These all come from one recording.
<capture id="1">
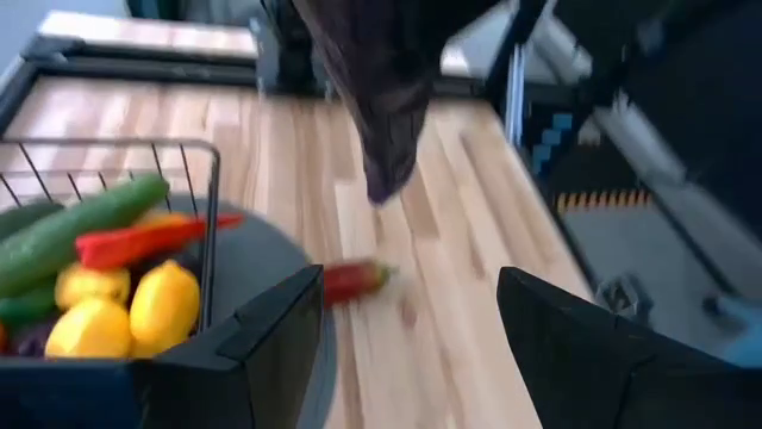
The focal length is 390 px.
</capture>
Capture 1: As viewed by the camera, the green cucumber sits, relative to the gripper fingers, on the left.
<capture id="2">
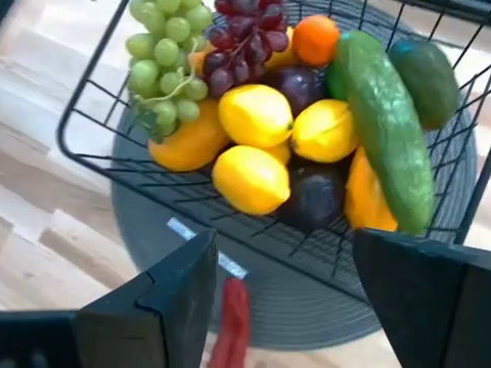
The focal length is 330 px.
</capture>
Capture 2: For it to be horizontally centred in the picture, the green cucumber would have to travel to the left.
